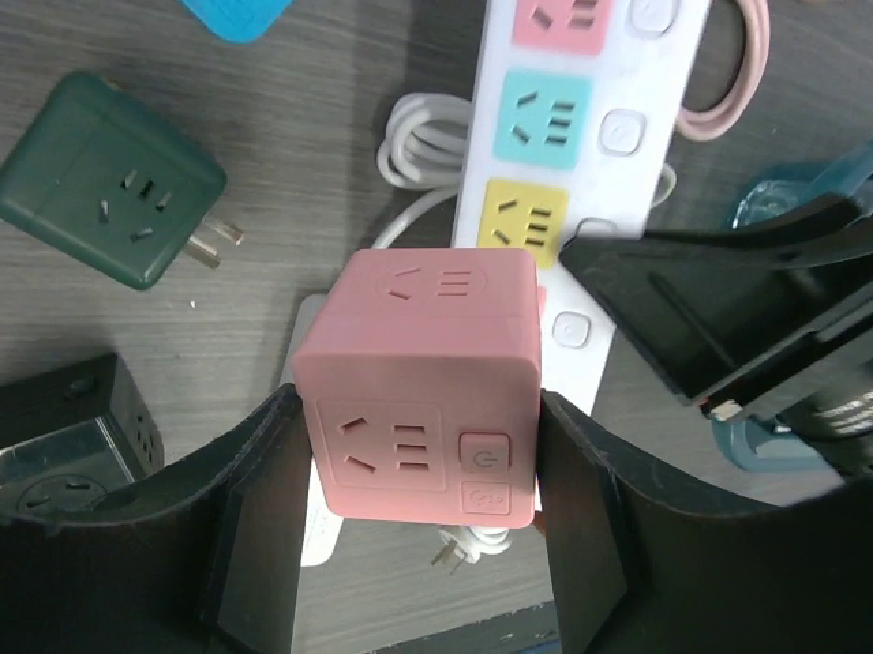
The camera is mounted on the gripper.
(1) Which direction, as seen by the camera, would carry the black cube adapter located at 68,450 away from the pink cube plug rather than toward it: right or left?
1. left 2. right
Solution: 1. left
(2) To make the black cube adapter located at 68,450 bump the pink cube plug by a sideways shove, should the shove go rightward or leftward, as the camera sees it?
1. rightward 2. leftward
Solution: 1. rightward
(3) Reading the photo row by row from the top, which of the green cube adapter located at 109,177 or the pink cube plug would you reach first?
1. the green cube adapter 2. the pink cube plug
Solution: 1. the green cube adapter
